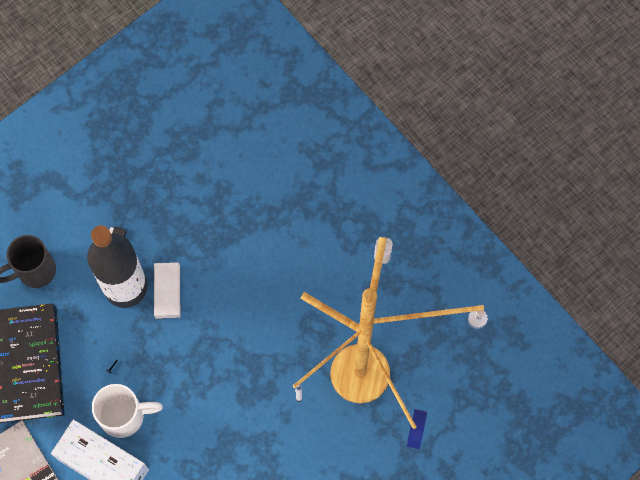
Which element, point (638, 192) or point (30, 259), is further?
point (638, 192)

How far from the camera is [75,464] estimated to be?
239.5cm

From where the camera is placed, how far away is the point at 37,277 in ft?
8.219

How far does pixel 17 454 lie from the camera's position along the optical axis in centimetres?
246.4

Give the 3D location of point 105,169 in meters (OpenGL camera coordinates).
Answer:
(-0.379, 0.124, -2.624)

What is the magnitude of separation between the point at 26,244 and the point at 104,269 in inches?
9.26

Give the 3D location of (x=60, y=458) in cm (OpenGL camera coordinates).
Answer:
(-41.9, -35.3, -239.8)

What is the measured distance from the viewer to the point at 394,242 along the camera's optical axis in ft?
8.478

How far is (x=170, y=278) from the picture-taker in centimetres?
254.3

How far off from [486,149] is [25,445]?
143.4 centimetres

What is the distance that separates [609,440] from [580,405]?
0.245 feet

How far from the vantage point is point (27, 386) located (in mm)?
2475

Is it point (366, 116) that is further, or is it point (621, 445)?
point (366, 116)

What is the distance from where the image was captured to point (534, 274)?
11.059 feet

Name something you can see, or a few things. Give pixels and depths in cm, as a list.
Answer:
- mug (120,410): 249.4 cm

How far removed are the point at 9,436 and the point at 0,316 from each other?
0.665 feet

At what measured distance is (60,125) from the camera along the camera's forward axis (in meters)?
2.648

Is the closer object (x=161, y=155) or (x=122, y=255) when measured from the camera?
(x=122, y=255)
